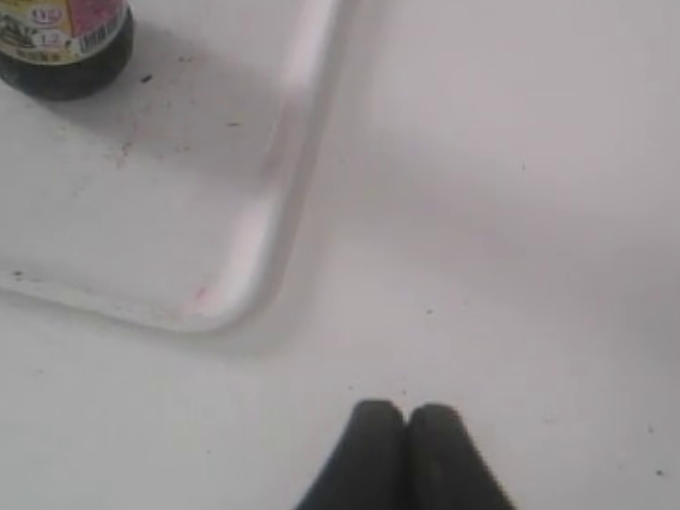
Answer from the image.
Find the tray. Give the pixel, then the depth in cm. Answer: (217, 182), 43.6 cm
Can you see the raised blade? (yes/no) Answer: no
